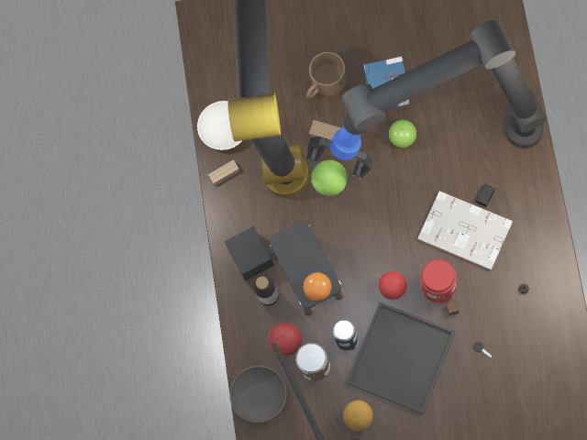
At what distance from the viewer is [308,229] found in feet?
12.502

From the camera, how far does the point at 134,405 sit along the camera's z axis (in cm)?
466.3

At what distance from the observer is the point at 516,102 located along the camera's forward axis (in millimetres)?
3624

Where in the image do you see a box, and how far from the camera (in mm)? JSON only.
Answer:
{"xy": [249, 253], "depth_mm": 3861}

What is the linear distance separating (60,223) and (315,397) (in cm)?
135.0

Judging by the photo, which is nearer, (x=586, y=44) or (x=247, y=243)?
(x=247, y=243)

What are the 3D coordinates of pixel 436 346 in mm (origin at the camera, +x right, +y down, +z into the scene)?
(345, 307, 3815)

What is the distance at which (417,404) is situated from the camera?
148.86 inches

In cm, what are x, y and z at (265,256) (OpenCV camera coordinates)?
(-6.8, 8.9, 385.5)

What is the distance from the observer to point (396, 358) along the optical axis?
3.816 meters

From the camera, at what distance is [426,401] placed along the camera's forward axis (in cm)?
377.2

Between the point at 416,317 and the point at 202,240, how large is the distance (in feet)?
3.693

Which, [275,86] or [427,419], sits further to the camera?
[275,86]

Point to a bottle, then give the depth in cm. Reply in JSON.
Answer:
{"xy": [266, 291], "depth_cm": 377.9}

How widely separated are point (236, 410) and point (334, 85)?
0.847 metres

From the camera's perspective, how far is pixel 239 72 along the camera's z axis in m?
3.254

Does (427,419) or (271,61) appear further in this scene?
(271,61)

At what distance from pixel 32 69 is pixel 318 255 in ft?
5.232

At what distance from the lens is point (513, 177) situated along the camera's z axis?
3914 millimetres
